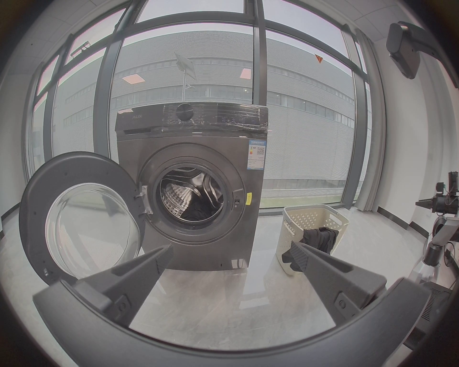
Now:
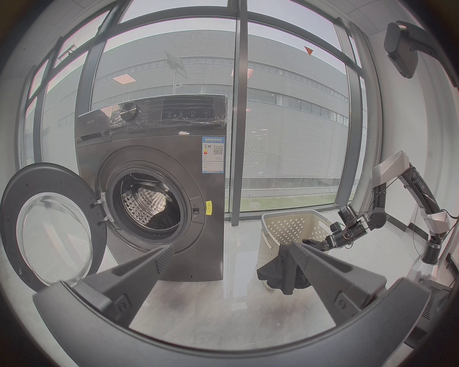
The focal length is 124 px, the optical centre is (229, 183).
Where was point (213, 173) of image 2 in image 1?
[255, 170]
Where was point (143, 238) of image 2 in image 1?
[181, 228]
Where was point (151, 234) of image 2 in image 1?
[188, 225]
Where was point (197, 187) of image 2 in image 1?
[241, 181]
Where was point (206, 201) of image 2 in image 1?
[247, 193]
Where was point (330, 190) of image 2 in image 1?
[335, 191]
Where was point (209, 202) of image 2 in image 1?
[250, 194]
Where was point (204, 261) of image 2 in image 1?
[236, 249]
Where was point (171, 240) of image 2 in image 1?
[209, 229]
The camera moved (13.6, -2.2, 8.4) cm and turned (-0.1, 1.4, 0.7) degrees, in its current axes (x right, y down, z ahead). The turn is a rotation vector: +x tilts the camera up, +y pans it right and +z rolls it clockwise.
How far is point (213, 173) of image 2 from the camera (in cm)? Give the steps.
In image 1: (255, 170)
Lens distortion: small
Without the rotation = (255, 170) rotated by (0.1, -1.4, -0.7) degrees = (252, 170)
Disparity in x = 252 - 213 = 39 px
Pixels from centre = 252 - 229 = 23 px
Depth = (focal length * move right - pixels from centre * move ahead) / disparity = (124 * 13.6 - 23 * 8.4) / 39 = (1686.4 - 193.2) / 39 = 1493.2 / 39 = 38.3 cm
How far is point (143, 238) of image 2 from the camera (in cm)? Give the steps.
In image 1: (181, 228)
Lens distortion: too large to triangulate
Depth by eye: about 42.9 cm
